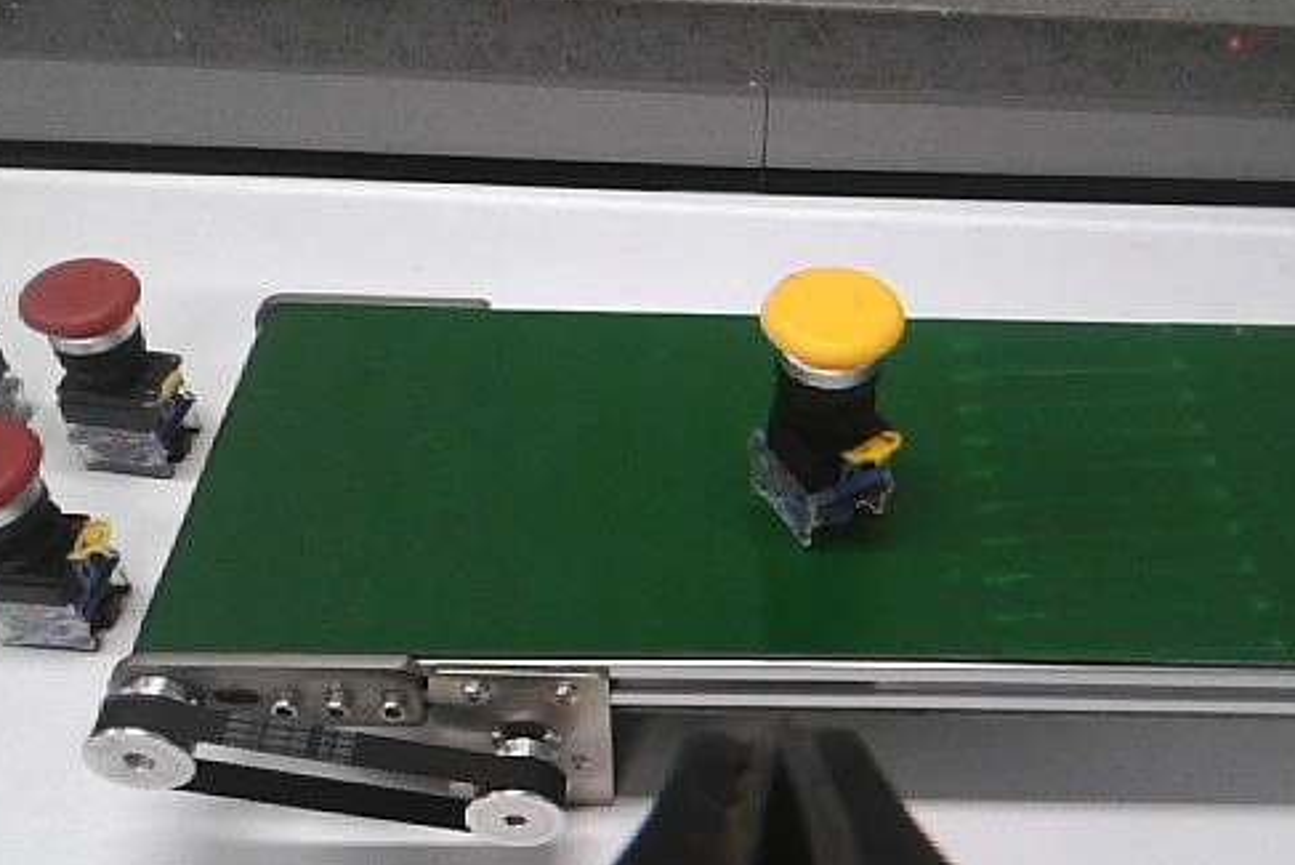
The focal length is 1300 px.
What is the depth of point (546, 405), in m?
0.418
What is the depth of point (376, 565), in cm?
37.1
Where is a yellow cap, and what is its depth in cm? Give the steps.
Location: (836, 318)
Endpoints: (761, 320), (902, 320)
Apparent span = 902 - 761 = 141 px
True span: about 3.6 cm
Depth = focal length * true span / apparent span = 1300 * 3.6 / 141 = 33.2 cm
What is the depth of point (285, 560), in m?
0.370
